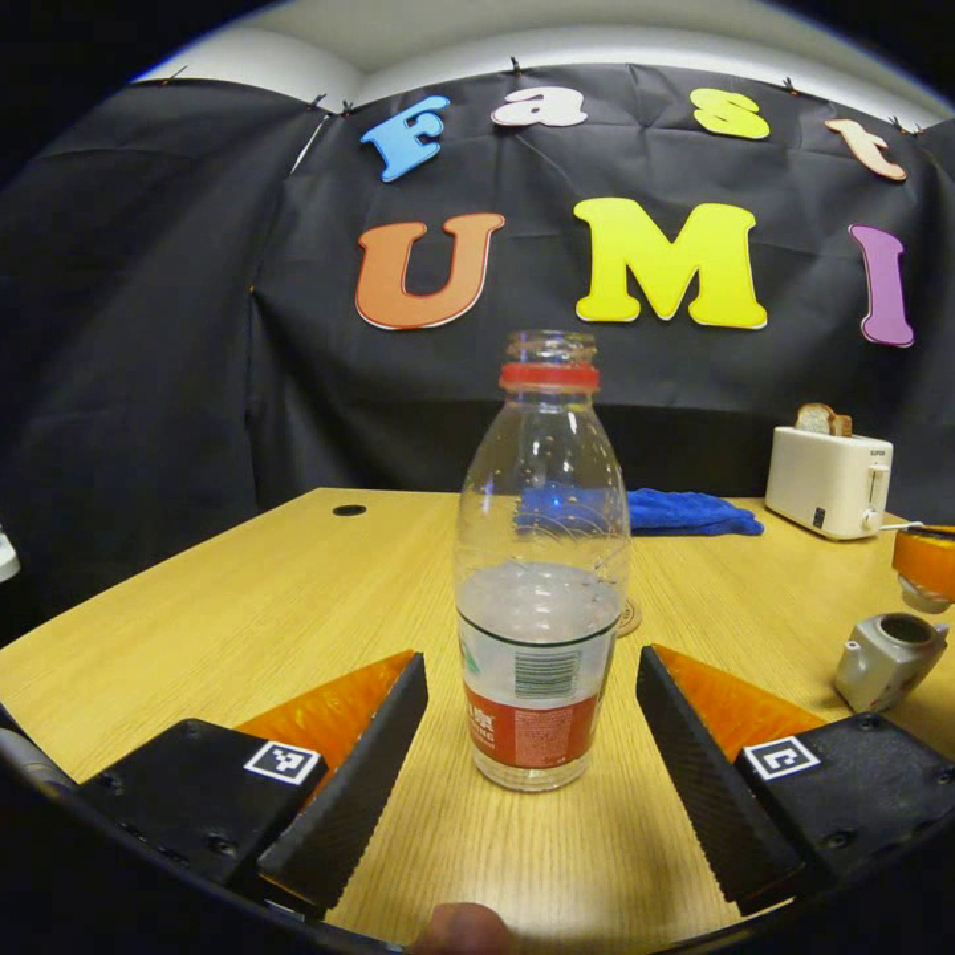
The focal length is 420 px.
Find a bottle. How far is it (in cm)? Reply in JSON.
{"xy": [543, 506], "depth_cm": 11.3}
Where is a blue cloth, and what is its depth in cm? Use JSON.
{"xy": [666, 512], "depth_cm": 53.0}
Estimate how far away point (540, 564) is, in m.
0.115
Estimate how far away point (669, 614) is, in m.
0.325
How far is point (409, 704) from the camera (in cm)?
11.6
